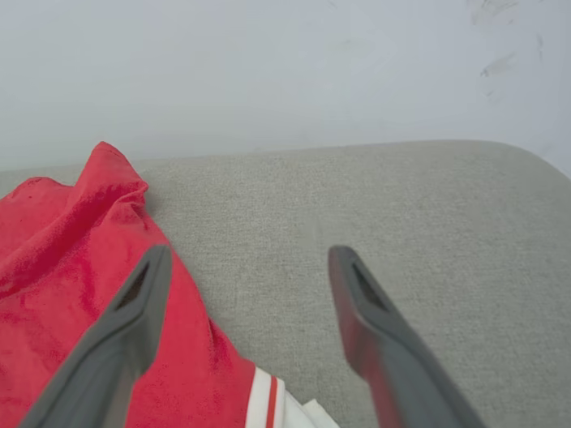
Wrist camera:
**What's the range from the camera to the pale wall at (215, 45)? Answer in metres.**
0.562

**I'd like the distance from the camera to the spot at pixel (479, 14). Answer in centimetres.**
55.8

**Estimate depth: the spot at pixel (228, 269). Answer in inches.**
11.9

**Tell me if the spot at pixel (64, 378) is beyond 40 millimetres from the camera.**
Yes.

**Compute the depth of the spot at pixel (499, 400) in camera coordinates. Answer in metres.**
0.226

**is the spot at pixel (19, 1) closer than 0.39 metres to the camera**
No.

